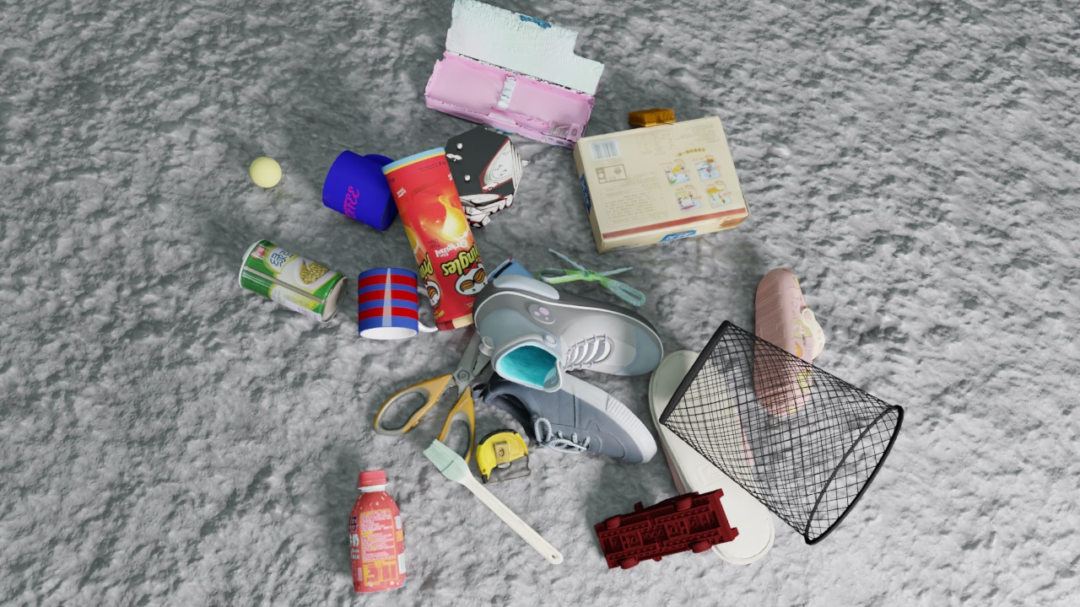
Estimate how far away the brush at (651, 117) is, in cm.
105.5
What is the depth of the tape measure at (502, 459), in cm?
96.6
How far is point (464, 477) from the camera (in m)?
0.942
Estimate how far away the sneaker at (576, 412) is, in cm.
95.6
